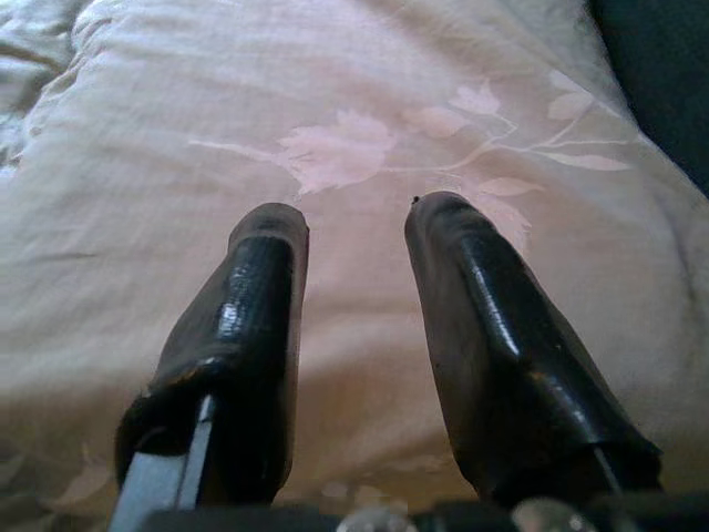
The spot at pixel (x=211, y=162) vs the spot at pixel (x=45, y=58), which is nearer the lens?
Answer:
The spot at pixel (x=211, y=162)
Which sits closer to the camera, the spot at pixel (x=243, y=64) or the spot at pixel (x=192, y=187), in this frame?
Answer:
The spot at pixel (x=192, y=187)
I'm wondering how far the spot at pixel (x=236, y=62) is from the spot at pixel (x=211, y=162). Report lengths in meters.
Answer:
Approximately 0.068 m
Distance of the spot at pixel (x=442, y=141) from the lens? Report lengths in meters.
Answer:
Approximately 0.240 m
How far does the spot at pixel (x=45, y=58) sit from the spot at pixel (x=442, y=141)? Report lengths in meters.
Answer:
Approximately 0.239 m
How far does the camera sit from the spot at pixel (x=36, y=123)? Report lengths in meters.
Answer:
Approximately 0.229 m
